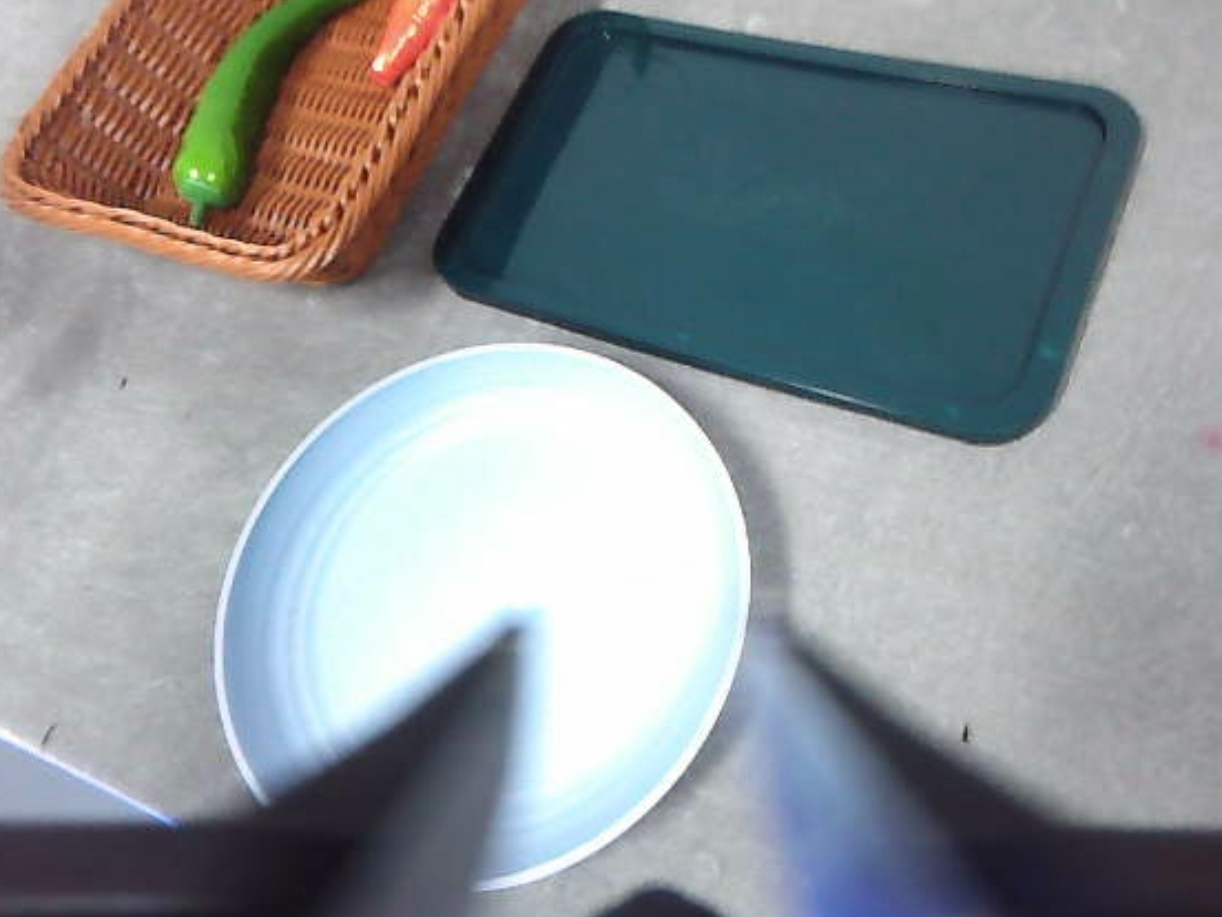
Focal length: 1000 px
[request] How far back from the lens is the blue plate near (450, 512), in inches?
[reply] Depth: 15.6 in.
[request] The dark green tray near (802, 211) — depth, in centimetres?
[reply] Roughly 41.3 cm.
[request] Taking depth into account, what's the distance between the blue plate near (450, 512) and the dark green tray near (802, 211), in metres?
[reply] It comes to 0.189 m.
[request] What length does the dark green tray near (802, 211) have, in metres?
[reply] Approximately 0.271 m.
